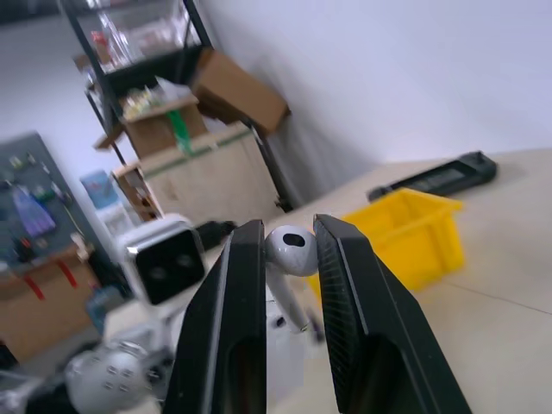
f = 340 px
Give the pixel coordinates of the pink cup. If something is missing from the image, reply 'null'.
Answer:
null
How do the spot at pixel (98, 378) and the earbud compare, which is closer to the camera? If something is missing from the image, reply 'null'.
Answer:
The earbud
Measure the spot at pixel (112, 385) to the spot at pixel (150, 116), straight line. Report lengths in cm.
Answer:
About 88.0 centimetres
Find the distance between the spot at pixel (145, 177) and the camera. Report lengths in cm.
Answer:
About 105.8 centimetres
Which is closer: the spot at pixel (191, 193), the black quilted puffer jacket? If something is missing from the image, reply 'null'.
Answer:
null
